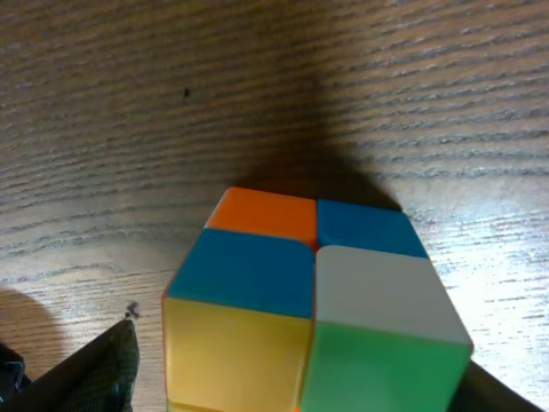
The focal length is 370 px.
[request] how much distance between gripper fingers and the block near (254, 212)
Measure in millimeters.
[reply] About 33 millimeters.
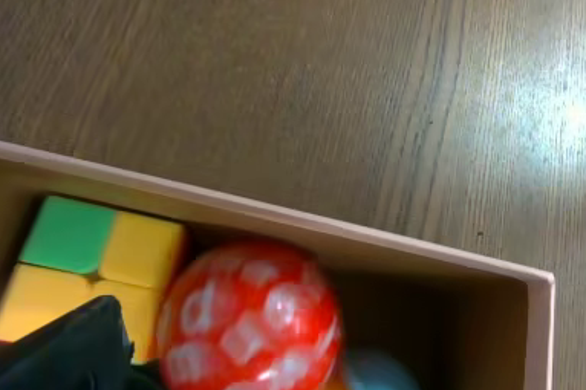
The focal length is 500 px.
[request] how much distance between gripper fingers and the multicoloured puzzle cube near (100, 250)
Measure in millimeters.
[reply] About 125 millimeters.
